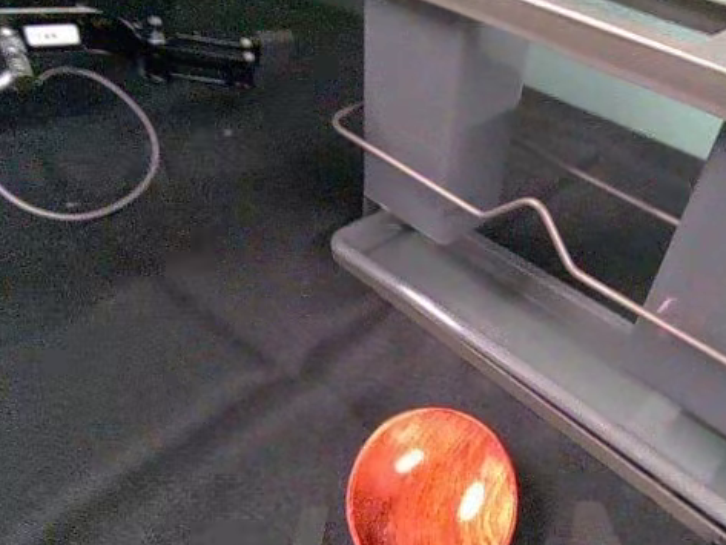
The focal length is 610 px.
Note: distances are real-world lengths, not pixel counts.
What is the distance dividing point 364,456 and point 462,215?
0.386ft

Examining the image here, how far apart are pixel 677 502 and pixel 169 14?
1.031 feet

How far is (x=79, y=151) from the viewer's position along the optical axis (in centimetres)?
40.8

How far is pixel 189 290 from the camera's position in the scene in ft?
1.03

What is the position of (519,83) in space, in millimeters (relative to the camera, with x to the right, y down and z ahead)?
(65, -78, 249)

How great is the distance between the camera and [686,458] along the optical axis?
230 millimetres

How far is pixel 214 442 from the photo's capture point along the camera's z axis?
0.825 feet

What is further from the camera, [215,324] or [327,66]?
[327,66]

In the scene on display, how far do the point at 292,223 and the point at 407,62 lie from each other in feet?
0.45

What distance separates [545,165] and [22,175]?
34.0cm

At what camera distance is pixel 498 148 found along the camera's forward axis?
0.874 ft

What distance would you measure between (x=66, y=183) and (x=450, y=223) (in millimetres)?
248

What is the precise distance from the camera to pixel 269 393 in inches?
10.59

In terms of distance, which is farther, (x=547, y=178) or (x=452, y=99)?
(x=547, y=178)

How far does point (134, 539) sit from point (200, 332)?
0.330 ft

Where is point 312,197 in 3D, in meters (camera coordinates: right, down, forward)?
(-0.030, -0.046, 0.375)

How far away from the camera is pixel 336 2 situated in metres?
0.88

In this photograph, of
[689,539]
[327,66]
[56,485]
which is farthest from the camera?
[327,66]

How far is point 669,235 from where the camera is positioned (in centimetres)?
36.6

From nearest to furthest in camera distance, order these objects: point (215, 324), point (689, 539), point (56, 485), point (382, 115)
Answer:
point (689, 539) → point (56, 485) → point (382, 115) → point (215, 324)

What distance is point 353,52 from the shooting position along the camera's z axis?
56.4 cm

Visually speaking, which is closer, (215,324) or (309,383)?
(309,383)

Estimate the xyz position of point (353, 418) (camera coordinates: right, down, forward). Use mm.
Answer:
(-4, 63, 259)
